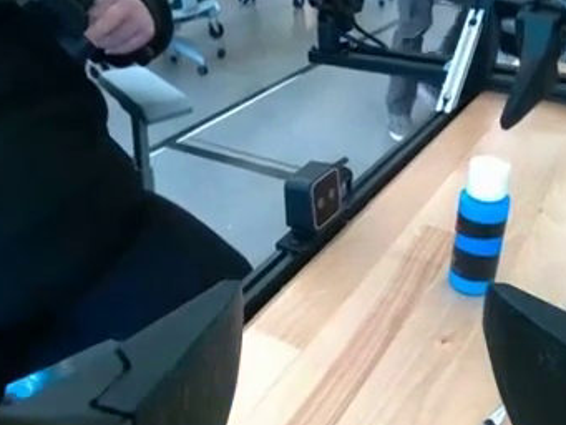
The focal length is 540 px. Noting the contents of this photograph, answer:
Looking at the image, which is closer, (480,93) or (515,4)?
(515,4)

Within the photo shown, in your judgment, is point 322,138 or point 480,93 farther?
point 322,138

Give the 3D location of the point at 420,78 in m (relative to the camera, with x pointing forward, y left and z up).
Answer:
(0.814, -0.211, 0.205)

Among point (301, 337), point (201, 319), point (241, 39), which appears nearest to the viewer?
point (201, 319)

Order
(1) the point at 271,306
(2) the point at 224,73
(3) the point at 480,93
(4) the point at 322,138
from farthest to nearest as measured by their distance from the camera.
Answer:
(2) the point at 224,73 → (4) the point at 322,138 → (3) the point at 480,93 → (1) the point at 271,306

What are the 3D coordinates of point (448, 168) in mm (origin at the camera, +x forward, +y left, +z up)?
(558, -175, 46)

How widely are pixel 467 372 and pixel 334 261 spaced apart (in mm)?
142

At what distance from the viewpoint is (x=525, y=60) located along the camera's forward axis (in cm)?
35.2

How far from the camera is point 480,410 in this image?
303 mm

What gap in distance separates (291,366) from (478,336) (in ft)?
0.417

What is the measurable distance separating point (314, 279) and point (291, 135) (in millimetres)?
2316

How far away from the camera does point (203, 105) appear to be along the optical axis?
311.8 cm

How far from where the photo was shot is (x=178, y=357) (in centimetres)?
7.4

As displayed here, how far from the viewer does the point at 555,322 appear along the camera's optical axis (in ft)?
0.270

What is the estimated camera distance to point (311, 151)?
8.272 feet

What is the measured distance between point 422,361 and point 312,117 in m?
2.628

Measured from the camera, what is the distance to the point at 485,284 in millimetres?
381

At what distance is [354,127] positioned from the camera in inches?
108.42

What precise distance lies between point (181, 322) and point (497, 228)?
0.314m

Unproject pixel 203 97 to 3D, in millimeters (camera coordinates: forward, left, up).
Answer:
(3227, 465, 680)

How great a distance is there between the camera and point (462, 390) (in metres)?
0.316

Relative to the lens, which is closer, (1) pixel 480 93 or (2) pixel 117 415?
(2) pixel 117 415

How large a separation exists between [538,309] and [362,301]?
307 millimetres
